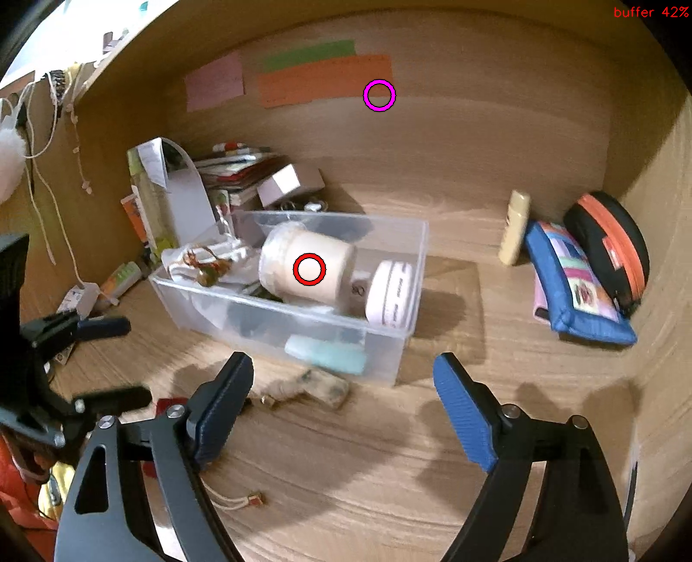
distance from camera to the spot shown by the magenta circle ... 282 mm
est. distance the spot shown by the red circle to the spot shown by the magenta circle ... 260 mm
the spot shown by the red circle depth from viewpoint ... 205 mm
